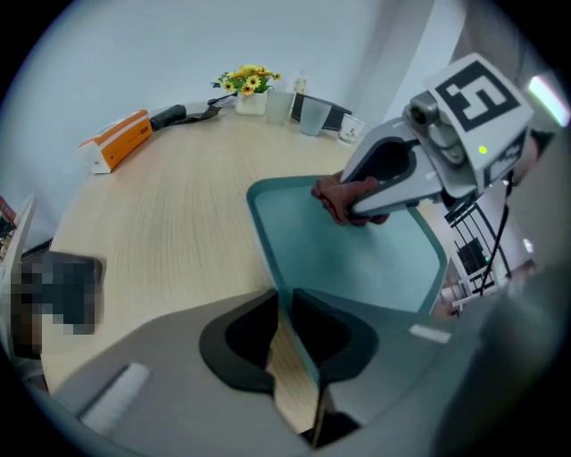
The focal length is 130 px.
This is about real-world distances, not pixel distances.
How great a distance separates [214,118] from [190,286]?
1.497 feet

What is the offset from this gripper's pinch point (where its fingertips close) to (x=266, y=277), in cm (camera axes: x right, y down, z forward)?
(-2.4, -0.9, 0.2)

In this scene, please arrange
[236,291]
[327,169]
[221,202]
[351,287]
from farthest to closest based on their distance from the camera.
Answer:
[327,169]
[221,202]
[351,287]
[236,291]

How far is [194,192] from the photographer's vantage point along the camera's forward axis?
146mm

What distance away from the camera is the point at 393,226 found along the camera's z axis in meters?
0.196

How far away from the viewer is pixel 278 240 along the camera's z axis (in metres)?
0.133

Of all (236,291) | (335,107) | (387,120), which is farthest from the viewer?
(387,120)

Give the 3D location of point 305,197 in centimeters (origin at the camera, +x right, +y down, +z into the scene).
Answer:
(2.7, -3.9, 17.8)

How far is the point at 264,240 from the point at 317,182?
0.090 metres

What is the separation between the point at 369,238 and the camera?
165 millimetres

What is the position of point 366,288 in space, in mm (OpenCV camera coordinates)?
(87, 67, 125)

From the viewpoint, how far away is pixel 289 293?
120 millimetres

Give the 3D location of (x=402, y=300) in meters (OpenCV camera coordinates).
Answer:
(0.147, 0.093, 0.124)

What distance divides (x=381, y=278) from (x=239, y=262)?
159 millimetres

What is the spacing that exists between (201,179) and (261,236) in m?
0.119

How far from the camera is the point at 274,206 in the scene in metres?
0.157

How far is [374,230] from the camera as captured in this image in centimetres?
17.6

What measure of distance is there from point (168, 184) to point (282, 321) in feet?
0.701

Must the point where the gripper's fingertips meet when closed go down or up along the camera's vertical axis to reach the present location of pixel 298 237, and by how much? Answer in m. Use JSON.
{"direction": "up", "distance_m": 0.041}

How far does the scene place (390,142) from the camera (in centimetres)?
10.7

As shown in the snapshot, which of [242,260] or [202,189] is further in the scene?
[202,189]

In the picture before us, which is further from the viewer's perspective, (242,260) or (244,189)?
(244,189)

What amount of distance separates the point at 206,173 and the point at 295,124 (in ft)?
1.239

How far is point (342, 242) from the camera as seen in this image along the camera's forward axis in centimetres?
15.1

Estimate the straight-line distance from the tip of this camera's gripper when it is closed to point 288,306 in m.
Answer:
0.019

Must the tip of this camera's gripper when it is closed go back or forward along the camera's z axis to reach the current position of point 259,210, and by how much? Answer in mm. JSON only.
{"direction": "forward", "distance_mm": 40}

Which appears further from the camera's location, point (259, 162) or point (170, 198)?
point (259, 162)
